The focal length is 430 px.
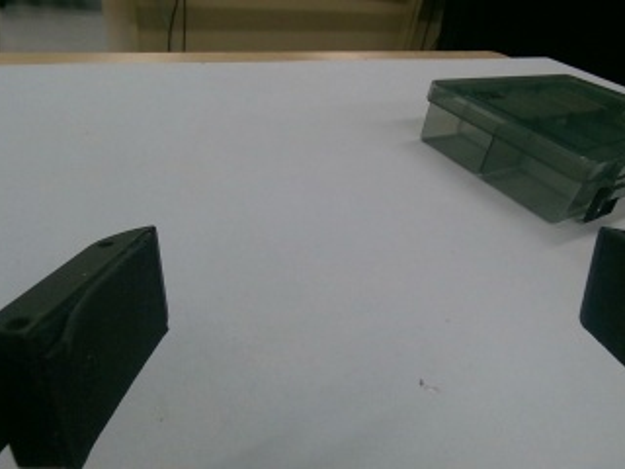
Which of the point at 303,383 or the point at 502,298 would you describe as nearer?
the point at 303,383

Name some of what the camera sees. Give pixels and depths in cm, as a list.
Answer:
- box [563,137]: 26.1 cm

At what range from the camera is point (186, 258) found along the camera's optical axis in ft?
0.629

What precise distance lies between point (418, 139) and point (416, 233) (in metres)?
0.132

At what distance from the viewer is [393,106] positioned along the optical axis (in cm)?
39.4

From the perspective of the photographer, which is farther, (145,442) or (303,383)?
(303,383)

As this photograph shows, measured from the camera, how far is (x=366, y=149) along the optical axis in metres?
0.311

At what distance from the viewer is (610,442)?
14.6 centimetres

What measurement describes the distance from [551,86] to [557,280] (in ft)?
0.822

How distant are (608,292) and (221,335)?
0.409 ft

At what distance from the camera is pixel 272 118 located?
1.084 feet

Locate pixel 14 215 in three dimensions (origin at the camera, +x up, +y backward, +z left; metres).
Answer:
(0.008, -0.198, 0.136)

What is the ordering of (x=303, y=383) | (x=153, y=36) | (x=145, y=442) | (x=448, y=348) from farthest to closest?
1. (x=153, y=36)
2. (x=448, y=348)
3. (x=303, y=383)
4. (x=145, y=442)

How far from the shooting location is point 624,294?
0.274 feet

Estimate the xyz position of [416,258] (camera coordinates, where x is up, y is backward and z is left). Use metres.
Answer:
(-0.013, -0.216, -0.054)

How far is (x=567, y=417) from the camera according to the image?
0.500 ft

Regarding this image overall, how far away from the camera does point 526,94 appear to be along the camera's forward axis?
13.76 inches

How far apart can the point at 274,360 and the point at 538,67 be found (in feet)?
2.187
